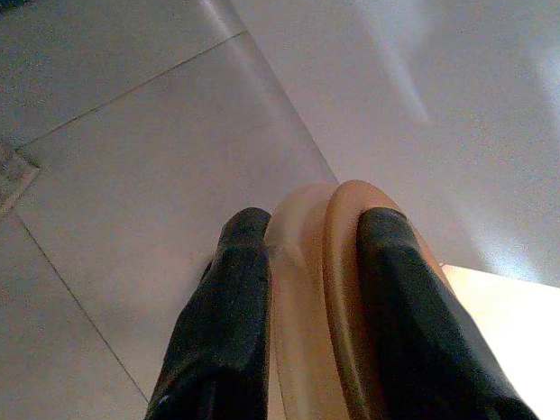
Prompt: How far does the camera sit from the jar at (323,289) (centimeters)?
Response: 7.6 centimeters

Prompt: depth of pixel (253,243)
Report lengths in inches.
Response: 3.1 inches

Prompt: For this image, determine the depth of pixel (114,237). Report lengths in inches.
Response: 25.9 inches

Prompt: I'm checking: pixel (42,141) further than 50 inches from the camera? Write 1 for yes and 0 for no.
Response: 0

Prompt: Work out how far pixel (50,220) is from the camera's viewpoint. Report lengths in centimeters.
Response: 64.2 centimeters

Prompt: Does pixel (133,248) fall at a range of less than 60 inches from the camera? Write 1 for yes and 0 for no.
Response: 1

